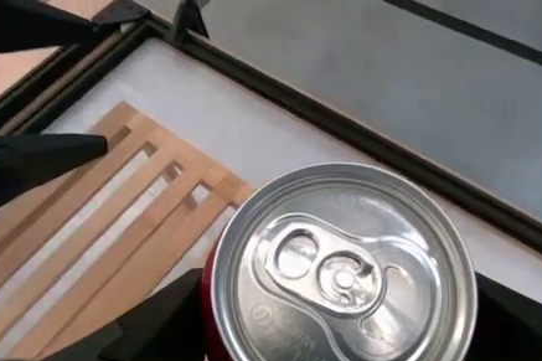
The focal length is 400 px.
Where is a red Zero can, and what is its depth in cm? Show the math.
Position in the image: (341, 297)
Edges: (205, 311), (475, 298)
Apparent size = √((475 − 205)² + (311 − 298)²) = 270 px
True size ≈ 5.6 cm
Depth = focal length × true size ÷ apparent size = 400 × 5.6 ÷ 270 = 8.3 cm
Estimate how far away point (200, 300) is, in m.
0.090
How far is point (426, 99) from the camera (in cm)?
153.9
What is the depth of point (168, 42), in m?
0.546
